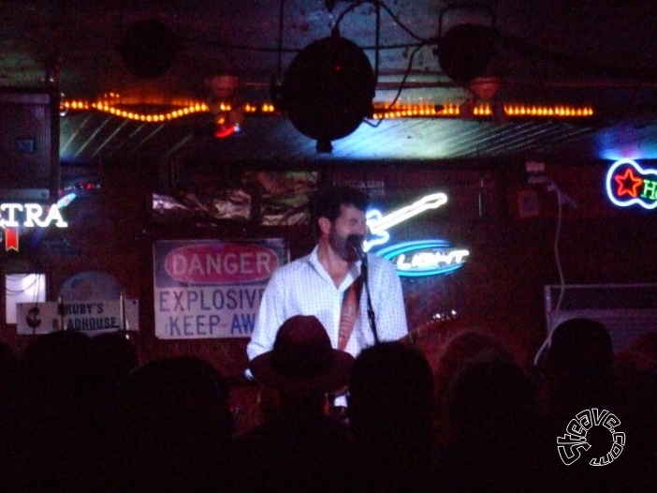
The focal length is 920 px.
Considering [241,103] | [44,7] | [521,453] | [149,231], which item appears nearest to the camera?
[521,453]

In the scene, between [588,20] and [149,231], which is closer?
[588,20]

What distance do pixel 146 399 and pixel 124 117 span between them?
4.39m

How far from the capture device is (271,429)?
8.43 feet

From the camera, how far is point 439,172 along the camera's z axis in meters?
9.77

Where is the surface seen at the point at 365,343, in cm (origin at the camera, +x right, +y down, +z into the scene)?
(22, 56, 534)

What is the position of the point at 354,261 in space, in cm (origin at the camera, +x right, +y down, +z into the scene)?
(16, 9, 555)

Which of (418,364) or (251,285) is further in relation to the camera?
(251,285)

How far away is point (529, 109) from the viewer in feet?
23.6

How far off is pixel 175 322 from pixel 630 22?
17.5 feet

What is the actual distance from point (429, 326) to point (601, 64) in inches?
85.8

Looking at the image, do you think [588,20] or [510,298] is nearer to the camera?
[588,20]

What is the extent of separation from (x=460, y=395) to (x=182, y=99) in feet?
14.6

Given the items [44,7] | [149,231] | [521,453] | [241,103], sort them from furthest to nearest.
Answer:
[149,231] → [241,103] → [44,7] → [521,453]

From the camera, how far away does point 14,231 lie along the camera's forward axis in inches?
340

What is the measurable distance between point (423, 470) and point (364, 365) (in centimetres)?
38

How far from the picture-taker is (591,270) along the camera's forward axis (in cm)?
1003

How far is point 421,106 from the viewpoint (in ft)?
23.1

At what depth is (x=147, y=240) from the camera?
357 inches

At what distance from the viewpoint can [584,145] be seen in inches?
354

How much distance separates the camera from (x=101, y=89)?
635 centimetres

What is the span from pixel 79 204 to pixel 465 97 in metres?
4.04

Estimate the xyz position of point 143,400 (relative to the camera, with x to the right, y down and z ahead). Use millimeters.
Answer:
(-541, 451, 2686)
